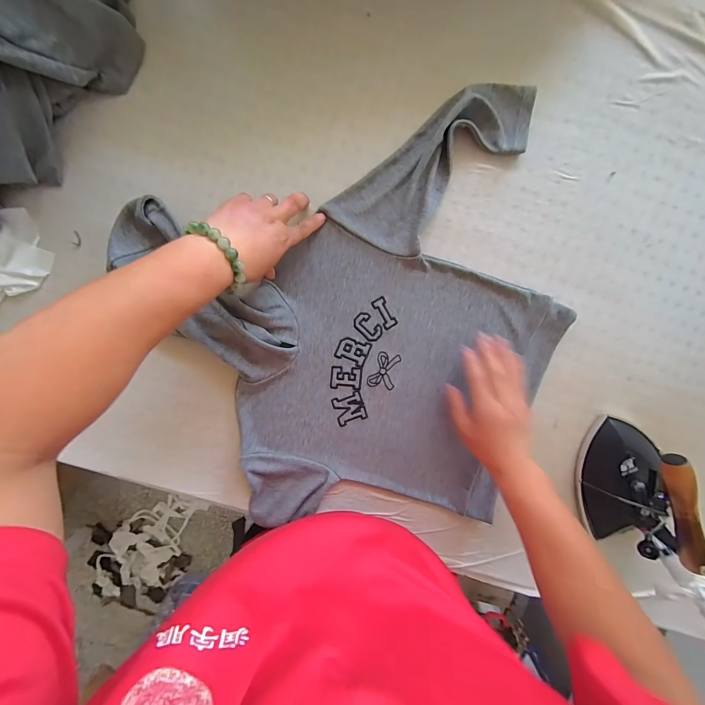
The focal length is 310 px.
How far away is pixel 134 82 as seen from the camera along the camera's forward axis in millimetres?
417

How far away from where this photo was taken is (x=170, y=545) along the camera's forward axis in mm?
1435

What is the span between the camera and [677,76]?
414 millimetres

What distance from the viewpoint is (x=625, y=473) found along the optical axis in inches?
18.45

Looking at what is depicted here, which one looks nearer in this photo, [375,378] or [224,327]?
[224,327]

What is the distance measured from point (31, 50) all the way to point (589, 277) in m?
0.741

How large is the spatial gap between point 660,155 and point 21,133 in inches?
32.53

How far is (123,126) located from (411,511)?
70.0 centimetres

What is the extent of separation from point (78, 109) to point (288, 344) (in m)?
0.415

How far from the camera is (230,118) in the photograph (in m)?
0.428

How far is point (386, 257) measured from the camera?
0.445 metres

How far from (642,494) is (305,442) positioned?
50.3cm

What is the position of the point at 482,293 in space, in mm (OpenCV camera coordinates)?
(190, -86, 457)

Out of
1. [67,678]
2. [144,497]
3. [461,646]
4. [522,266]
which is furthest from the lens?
[144,497]

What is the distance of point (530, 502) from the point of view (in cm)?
38.0

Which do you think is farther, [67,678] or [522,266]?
[522,266]

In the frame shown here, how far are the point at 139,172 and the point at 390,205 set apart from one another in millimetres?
347

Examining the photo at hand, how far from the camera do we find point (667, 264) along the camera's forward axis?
45.3 centimetres

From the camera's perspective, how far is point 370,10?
1.326 ft

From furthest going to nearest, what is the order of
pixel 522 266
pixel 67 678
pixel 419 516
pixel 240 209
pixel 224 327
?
pixel 419 516 → pixel 522 266 → pixel 224 327 → pixel 240 209 → pixel 67 678

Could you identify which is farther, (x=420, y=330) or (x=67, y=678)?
(x=420, y=330)

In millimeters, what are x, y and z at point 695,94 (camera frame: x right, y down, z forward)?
(457, -343, 417)

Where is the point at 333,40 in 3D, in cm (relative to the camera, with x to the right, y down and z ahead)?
(-2.5, -40.8, 41.0)
